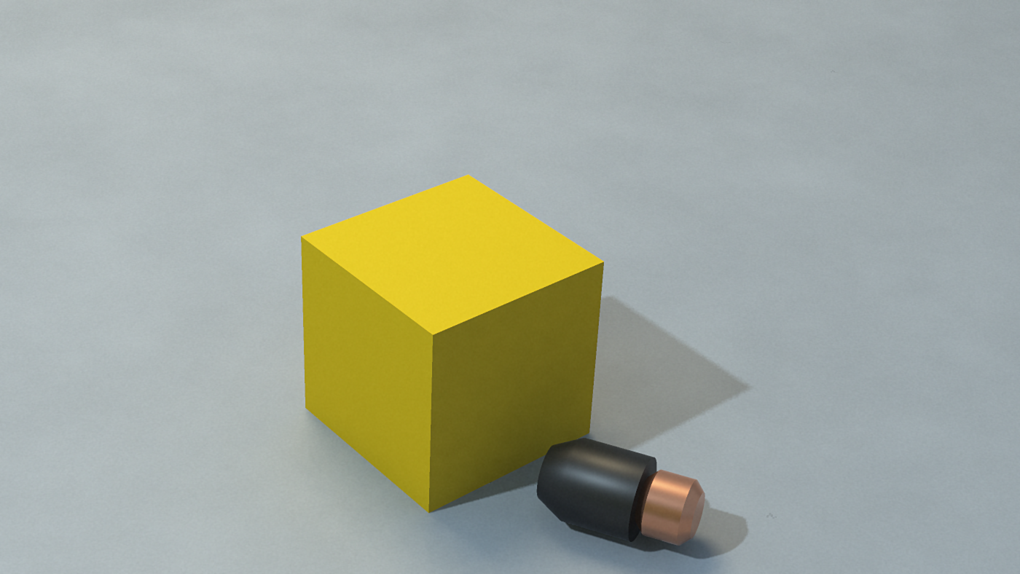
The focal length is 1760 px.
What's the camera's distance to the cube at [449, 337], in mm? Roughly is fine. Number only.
412
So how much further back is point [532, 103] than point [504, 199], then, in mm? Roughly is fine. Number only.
165
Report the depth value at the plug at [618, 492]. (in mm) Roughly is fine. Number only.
419
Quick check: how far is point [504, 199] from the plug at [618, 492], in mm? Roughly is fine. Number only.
87
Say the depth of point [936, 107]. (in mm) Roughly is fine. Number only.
637
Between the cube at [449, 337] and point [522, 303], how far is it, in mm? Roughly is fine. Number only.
22
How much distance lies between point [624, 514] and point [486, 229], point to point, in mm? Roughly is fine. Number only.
82
